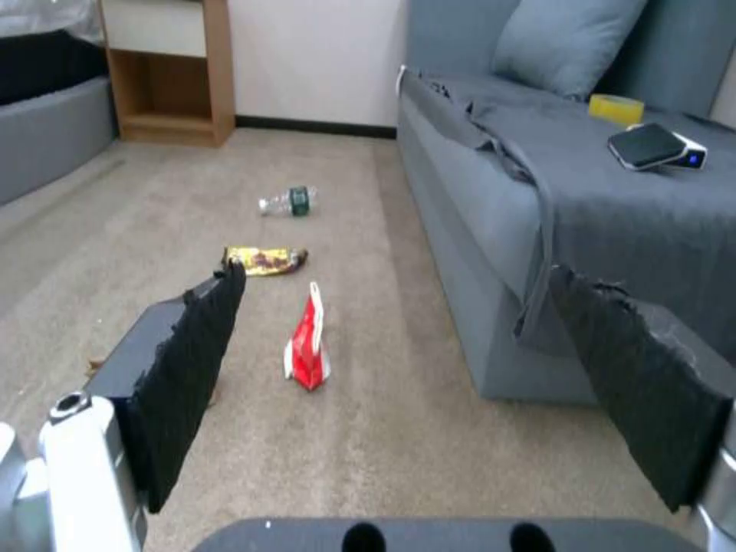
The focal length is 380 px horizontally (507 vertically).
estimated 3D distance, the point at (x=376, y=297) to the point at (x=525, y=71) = 36.6 inches.
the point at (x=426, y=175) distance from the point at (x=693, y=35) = 29.3 inches.
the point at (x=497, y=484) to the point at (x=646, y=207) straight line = 14.1 inches.
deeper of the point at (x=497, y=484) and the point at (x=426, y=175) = The point at (x=426, y=175).
